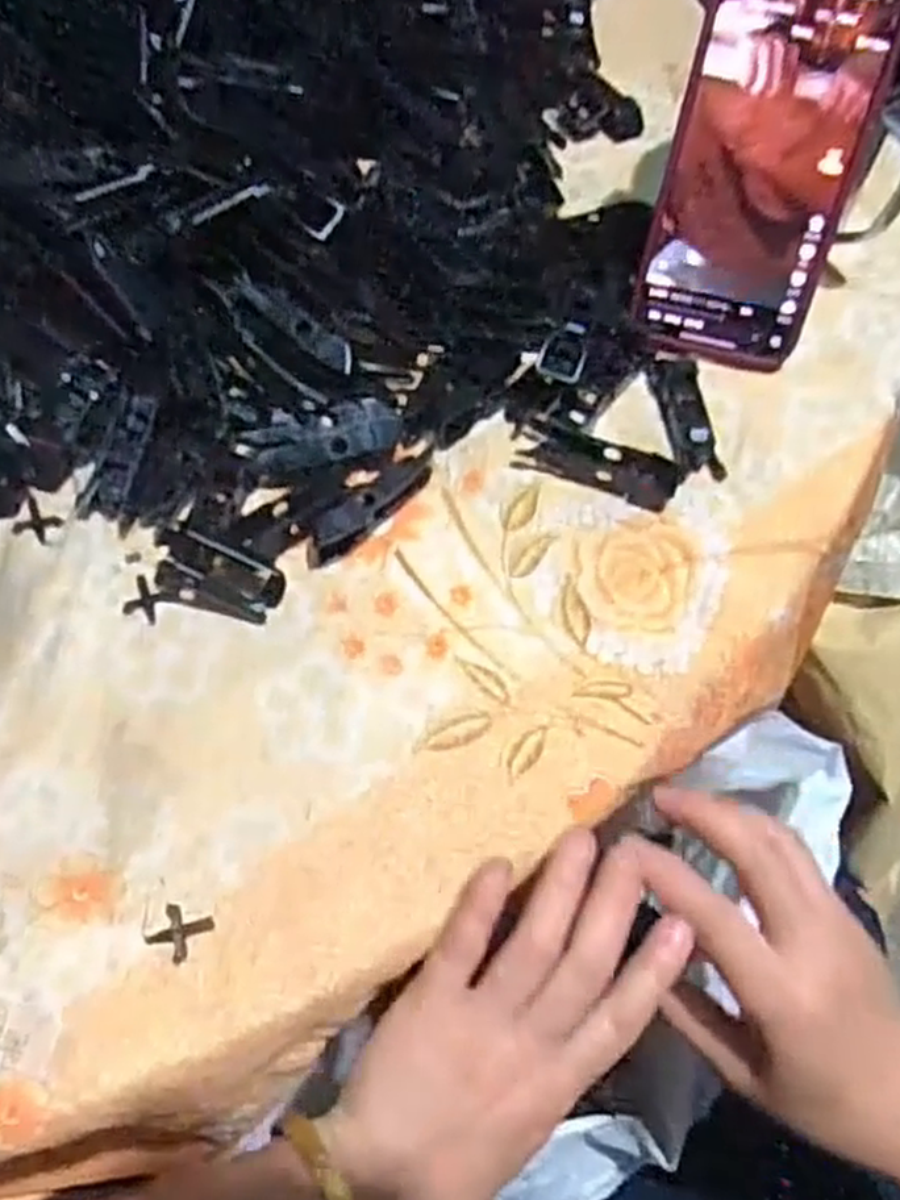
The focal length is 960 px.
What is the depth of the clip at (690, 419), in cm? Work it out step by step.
Edge pixels: (665, 357), (697, 472)
Actual size ≈ 5.3 cm
Apparent size = √((697 − 665)² + (472 − 357)²) = 119 px
Distance = focal length × actual size / apparent size = 960 × 5.3 / 119 = 42.8 cm
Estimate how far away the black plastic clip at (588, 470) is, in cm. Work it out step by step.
Edge pixels: (517, 435), (676, 489)
Actual size ≈ 7.3 cm
Apparent size = √((676 − 517)² + (489 − 435)²) = 168 px
Distance = focal length × actual size / apparent size = 960 × 7.3 / 168 = 41.7 cm
